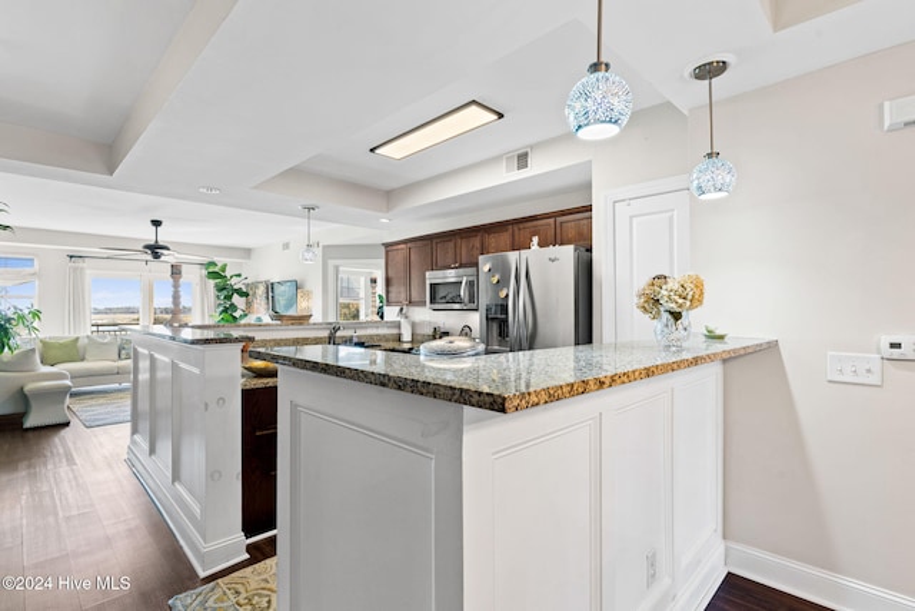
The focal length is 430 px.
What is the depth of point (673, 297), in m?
1.750
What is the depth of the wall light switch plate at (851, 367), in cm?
181.0
